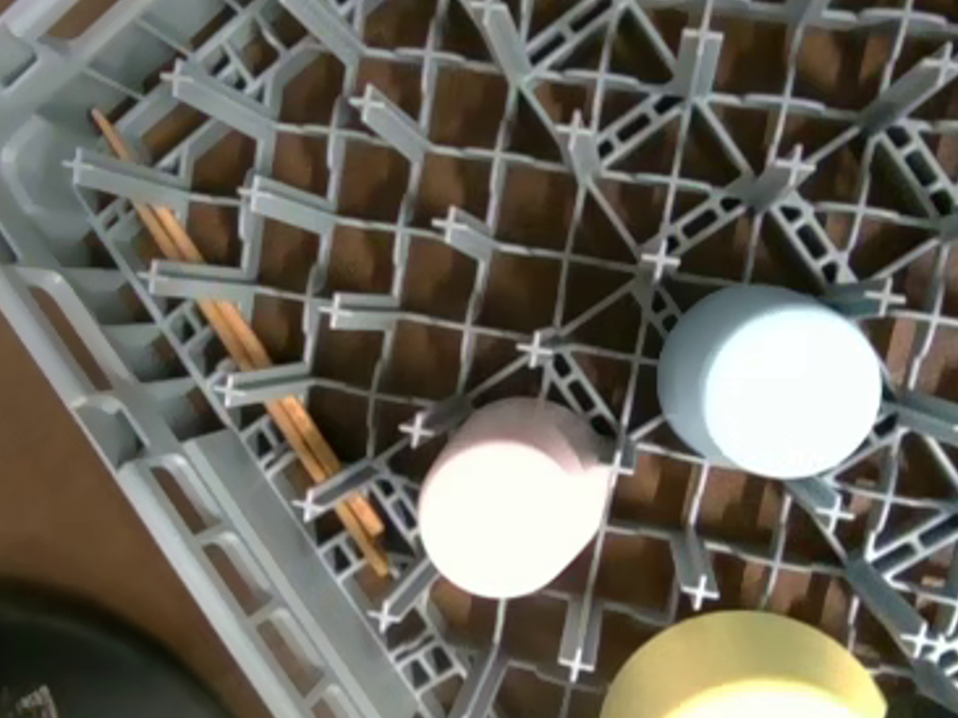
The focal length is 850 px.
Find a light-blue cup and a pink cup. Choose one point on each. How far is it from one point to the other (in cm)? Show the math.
Light-blue cup: pixel (768, 381), depth: about 27.6 cm
Pink cup: pixel (511, 499), depth: about 29.8 cm
Gap in the image plane: about 9.2 cm
Depth gap = 29.8 - 27.6 = 2.2 cm
Distance = sqrt(gap in the image plane^2 + depth gap^2) = sqrt(9.2^2 + 2.2^2) = 9.5 cm
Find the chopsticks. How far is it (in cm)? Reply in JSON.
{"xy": [249, 347], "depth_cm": 40.6}
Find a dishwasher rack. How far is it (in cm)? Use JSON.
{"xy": [27, 111], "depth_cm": 36.4}
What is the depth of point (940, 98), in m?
0.346
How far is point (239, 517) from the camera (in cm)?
37.5
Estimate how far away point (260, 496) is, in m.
0.404
